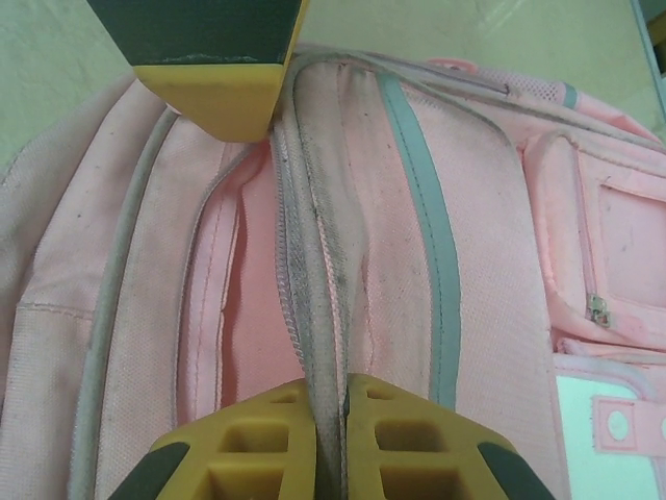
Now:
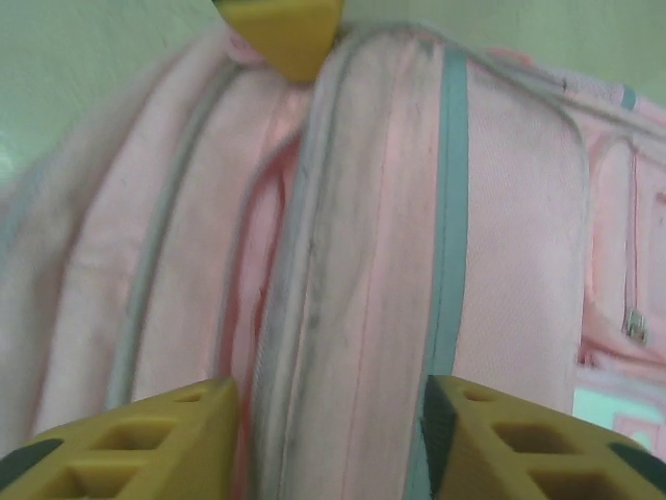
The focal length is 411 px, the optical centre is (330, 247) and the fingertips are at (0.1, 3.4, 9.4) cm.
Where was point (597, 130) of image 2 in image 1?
[540, 129]
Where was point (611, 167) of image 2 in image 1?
[554, 162]
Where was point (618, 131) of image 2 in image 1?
[559, 128]
